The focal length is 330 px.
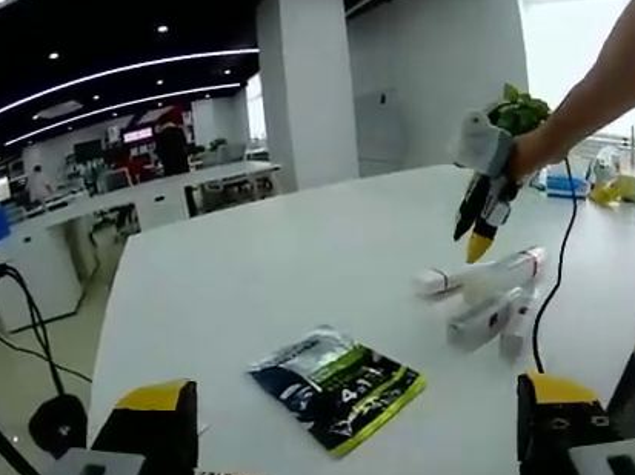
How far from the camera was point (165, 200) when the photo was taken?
7.168 feet

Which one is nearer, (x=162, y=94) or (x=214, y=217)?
(x=214, y=217)

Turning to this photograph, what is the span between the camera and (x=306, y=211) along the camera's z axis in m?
0.958

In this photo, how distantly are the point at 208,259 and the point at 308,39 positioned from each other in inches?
104.25

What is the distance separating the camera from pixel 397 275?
19.52 inches

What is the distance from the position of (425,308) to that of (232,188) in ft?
13.381

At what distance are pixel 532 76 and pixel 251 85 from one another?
4595 millimetres

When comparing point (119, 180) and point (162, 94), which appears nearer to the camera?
point (119, 180)

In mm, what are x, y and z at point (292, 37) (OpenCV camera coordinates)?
(-264, -1773, 2502)

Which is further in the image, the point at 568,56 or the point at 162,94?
the point at 162,94

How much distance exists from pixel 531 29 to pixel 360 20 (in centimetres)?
214.3

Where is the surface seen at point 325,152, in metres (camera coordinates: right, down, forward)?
(0.064, -0.786, 2.960)

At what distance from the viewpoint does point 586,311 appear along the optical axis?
30.2 cm

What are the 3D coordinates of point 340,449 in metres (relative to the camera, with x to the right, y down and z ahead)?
(0.014, 0.170, 0.220)

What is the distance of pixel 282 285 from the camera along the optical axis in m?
0.522

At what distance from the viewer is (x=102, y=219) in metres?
4.638

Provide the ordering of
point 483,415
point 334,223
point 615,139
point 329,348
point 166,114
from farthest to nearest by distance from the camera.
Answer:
point 166,114
point 615,139
point 334,223
point 329,348
point 483,415

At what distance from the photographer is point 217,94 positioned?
18.292 feet

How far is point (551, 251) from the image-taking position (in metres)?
0.477

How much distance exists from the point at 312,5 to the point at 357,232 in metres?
2.794

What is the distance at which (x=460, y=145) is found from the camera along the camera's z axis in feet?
1.186

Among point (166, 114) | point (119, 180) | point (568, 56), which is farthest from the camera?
point (166, 114)

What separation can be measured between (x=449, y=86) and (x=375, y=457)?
3.114 metres
